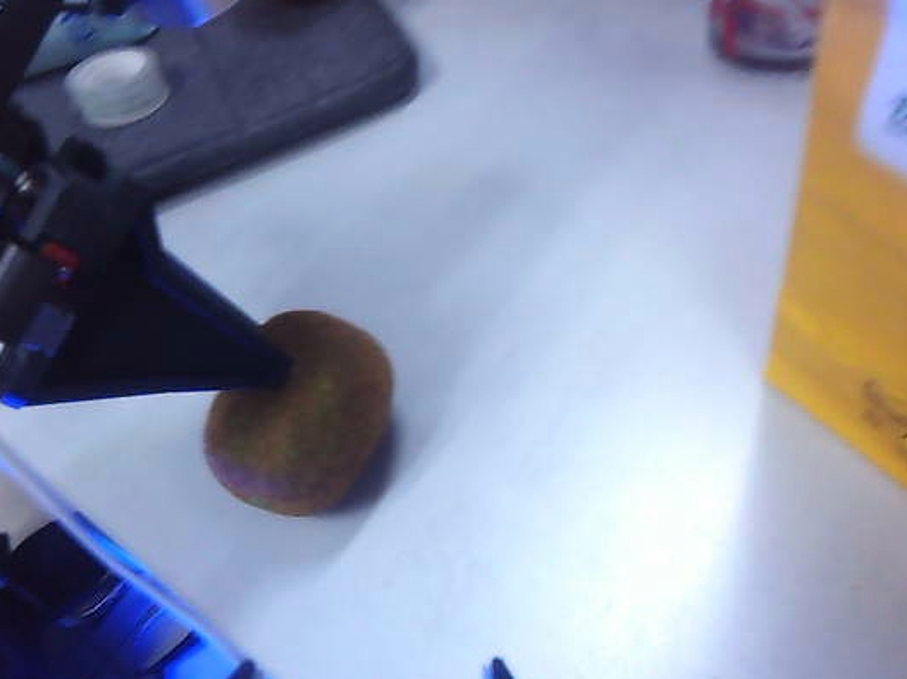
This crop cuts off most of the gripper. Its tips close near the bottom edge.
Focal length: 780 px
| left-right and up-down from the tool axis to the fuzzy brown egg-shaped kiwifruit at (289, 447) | Left 4.4 cm / down 7.0 cm. |
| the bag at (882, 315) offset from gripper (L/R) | Right 12.1 cm. |
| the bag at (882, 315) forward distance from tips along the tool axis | 12.4 cm. |
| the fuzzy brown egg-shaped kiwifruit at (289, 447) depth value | 25.0 cm. |
